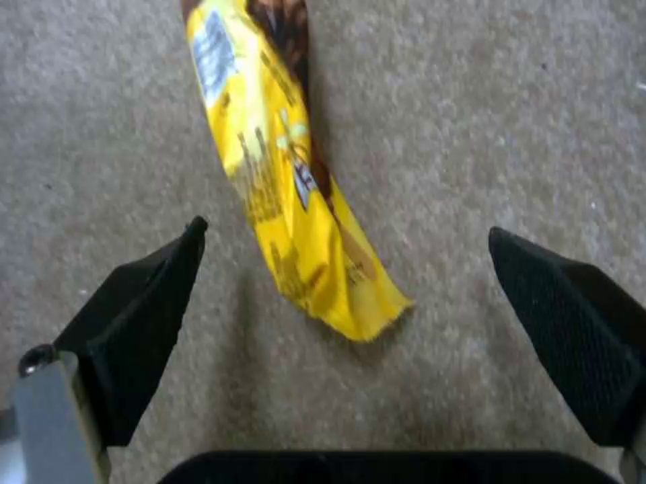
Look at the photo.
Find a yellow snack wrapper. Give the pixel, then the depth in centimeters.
column 290, row 195, 10.8 cm
